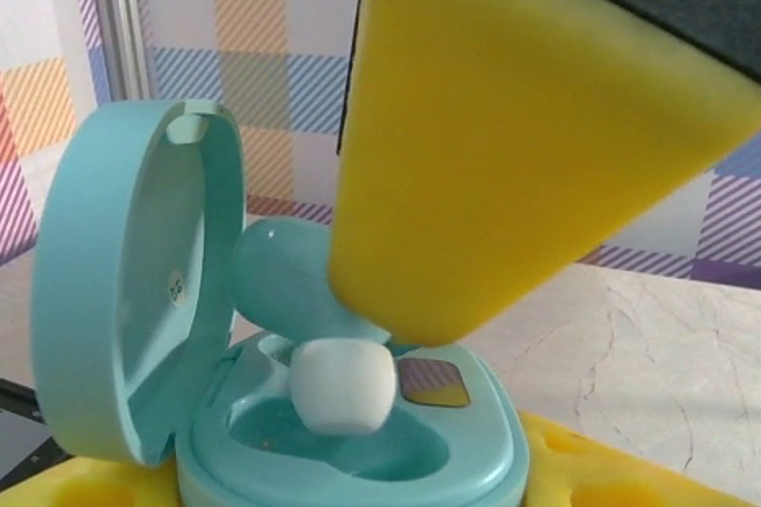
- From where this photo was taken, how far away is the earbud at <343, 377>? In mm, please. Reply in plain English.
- Seen from the camera, the earbud at <343, 377> lies at a depth of 65 mm.
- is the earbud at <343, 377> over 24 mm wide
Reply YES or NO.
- NO
